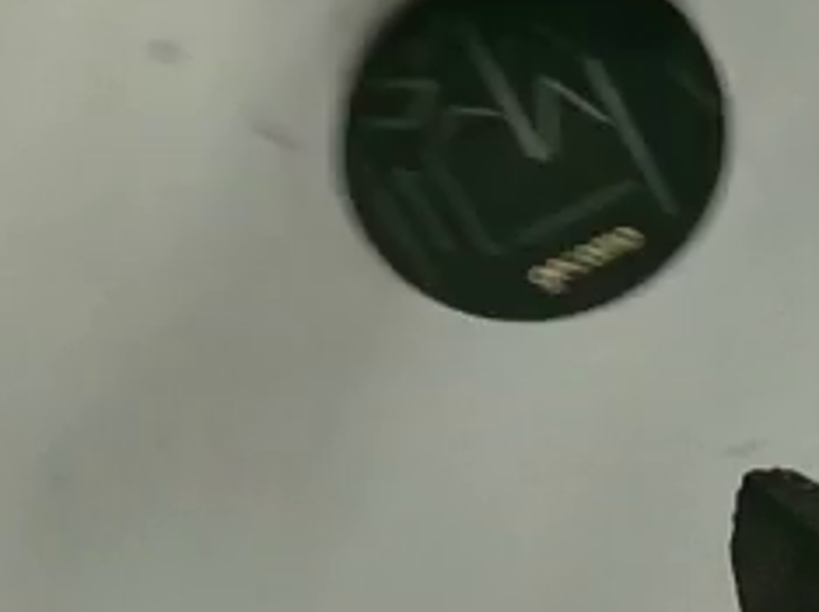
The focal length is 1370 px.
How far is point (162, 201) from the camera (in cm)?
25.1
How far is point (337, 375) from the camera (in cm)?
26.9
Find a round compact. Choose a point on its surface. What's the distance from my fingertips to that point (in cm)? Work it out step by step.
Where the fingertips would meet: at (319, 508), depth ≈ 14.9 cm
Round compact: at (533, 169), depth ≈ 21.8 cm
Forward = object depth − fingertip depth = 21.8 − 14.9 = 6.9 cm
Right of the fingertips ≈ 3.1 cm
Down from the fingertips ≈ -4.6 cm
Total distance = √(forward² + right² + down²) = √(6.9² + 3.1² + (-4.6)²) = 8.9 cm
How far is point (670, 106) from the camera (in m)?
0.212
